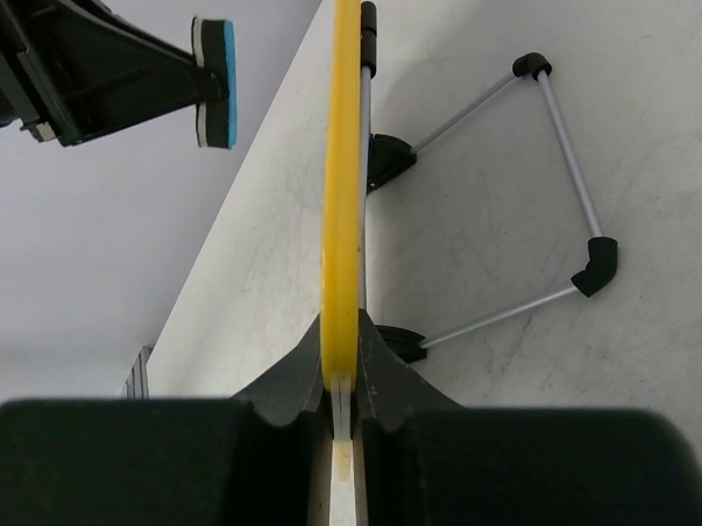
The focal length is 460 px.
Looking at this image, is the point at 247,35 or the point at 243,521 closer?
the point at 243,521

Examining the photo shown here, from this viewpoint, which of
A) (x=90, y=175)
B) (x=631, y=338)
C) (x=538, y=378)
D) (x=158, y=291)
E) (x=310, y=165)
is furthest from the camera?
(x=158, y=291)

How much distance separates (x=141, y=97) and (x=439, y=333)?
21.0 centimetres

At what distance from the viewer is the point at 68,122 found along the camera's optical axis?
23.6cm

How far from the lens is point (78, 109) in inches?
9.40

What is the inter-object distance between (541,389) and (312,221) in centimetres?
28.4

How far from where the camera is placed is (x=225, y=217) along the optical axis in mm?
686

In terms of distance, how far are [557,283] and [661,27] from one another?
0.130 m

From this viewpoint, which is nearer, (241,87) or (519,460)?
(519,460)

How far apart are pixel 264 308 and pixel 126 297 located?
1.387ft

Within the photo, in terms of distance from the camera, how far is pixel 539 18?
0.925 ft

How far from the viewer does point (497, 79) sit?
293 mm

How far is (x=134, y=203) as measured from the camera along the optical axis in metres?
0.714

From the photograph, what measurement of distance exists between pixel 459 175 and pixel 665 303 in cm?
14.8

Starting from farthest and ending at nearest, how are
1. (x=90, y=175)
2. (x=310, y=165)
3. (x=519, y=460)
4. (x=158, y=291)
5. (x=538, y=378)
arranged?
(x=158, y=291), (x=90, y=175), (x=310, y=165), (x=538, y=378), (x=519, y=460)

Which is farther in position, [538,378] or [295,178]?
[295,178]

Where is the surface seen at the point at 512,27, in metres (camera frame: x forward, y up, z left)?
(0.300, 0.155, -0.107)

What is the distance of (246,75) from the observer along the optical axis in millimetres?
725

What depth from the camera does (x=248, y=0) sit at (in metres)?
0.693

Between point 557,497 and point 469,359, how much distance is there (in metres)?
0.210

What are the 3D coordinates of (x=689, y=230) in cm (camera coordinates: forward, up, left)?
(17.1, 1.2, -12.8)

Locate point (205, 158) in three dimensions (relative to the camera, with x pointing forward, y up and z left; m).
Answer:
(0.739, 0.170, 0.238)

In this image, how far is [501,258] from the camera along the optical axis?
0.781 ft
